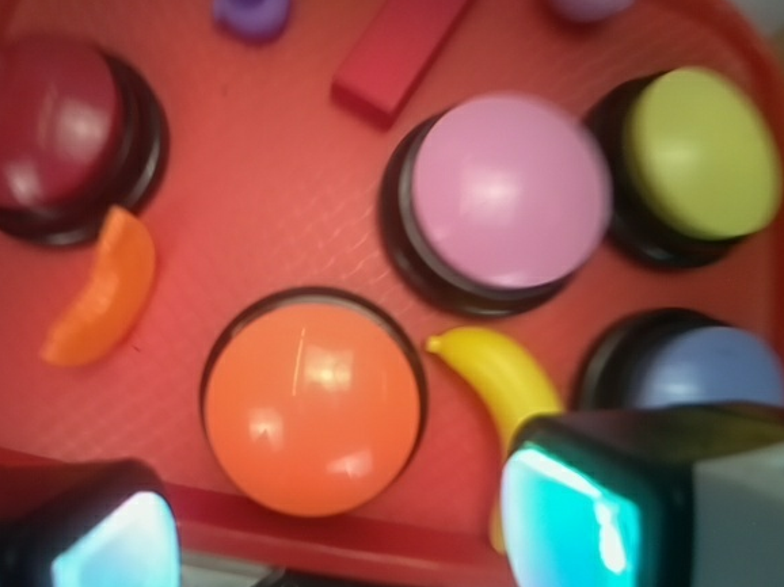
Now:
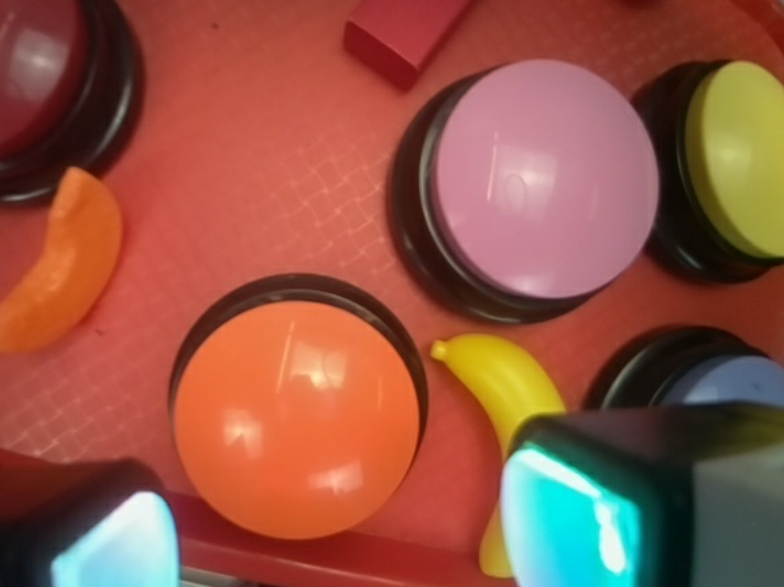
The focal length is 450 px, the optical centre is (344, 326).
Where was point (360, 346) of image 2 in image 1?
[361, 340]
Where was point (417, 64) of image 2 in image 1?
[391, 109]
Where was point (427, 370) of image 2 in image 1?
[426, 363]
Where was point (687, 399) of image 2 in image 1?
[658, 369]
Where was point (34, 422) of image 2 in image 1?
[81, 434]
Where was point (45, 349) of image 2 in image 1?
[90, 368]
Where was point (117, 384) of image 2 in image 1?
[154, 395]
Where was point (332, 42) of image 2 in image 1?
[322, 97]
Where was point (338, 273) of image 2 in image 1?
[341, 286]
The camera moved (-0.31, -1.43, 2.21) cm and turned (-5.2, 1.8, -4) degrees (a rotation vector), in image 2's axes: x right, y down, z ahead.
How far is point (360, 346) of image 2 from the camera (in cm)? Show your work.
In image 1: (361, 340)
Lens distortion: small
With the camera's turn undone = (361, 340) rotated by (5.2, -1.8, 4) degrees = (347, 300)
Disparity in y = 300 - 346 = -46 px
Pixels from centre = 300 - 326 = -26 px
Depth = (focal length · move down - pixels from centre · move ahead) / disparity = (450 · (-1.43) - (-26) · 2.21) / (-46) = (-643.5 - (-57.46)) / (-46) = -586.04 / (-46) = 12.7 cm
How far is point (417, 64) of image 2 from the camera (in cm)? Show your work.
In image 1: (391, 109)
Lens distortion: too large to triangulate
Depth by eye ≈ 14.0 cm
